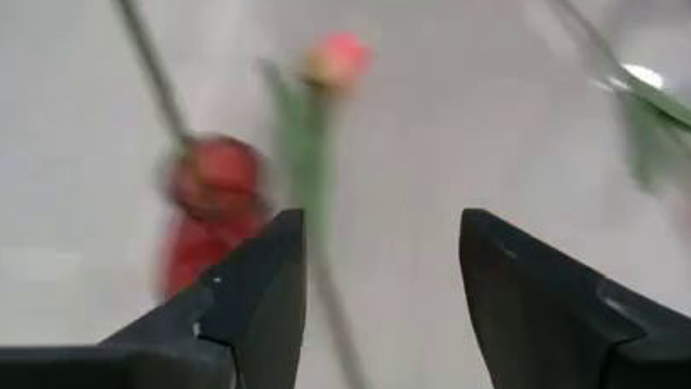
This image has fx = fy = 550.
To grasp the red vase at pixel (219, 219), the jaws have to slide left.
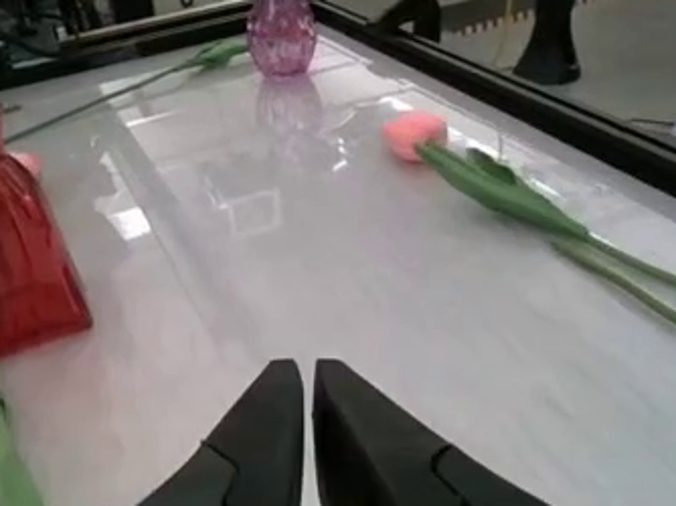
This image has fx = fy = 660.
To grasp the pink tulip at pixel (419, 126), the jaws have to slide right.
